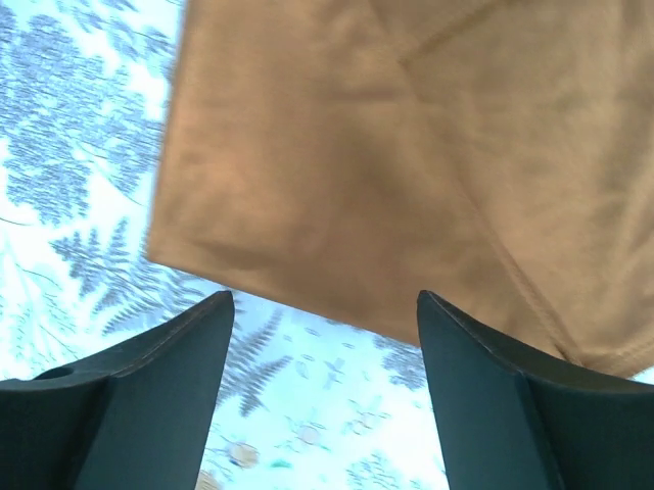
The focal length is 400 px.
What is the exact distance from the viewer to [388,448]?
229 millimetres

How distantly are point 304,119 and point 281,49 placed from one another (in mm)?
35

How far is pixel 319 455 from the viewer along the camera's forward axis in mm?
235

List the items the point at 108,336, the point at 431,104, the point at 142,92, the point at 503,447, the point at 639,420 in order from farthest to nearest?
the point at 108,336 > the point at 142,92 > the point at 431,104 > the point at 503,447 > the point at 639,420

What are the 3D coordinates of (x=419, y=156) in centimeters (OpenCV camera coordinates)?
(4.6, -4.7, 20.2)

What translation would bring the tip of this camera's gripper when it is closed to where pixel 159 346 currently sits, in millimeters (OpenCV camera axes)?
(-37, 3, -58)

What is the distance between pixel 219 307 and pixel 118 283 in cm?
13.7

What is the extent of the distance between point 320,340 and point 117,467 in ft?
0.519

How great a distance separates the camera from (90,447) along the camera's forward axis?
62mm

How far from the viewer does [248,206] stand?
0.207 metres

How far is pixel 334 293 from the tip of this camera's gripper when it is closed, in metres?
0.070

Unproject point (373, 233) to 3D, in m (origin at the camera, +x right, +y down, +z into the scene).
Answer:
(0.024, -0.009, 0.211)

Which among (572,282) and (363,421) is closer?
(572,282)

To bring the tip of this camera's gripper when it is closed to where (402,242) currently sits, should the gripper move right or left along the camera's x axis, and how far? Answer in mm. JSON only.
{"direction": "right", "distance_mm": 40}

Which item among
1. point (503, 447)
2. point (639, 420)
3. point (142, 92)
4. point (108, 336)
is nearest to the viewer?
point (639, 420)

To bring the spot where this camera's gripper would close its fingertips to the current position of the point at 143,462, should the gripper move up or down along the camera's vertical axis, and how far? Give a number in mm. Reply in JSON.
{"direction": "down", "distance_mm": 24}

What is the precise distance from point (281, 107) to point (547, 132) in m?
0.130

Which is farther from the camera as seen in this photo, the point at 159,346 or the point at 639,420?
the point at 159,346

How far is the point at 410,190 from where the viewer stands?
20.5 centimetres

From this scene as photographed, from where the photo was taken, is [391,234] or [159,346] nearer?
[159,346]

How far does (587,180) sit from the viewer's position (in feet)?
0.636

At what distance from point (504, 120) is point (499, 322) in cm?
10.2

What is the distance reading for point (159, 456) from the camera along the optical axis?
0.285 ft

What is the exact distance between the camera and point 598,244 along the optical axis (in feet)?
0.649

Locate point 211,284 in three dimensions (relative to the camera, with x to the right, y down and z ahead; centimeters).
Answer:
(-6.6, 2.0, 22.9)

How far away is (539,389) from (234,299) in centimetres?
18.6

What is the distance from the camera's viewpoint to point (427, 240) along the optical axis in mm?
208
